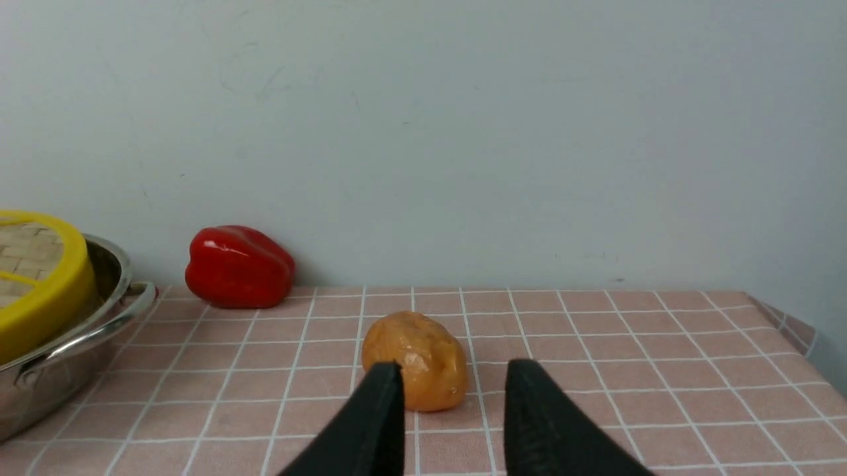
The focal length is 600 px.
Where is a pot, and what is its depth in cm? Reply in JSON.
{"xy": [42, 377], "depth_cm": 38.1}
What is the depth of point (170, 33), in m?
0.524
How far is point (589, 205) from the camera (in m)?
0.583
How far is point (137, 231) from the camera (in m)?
0.596
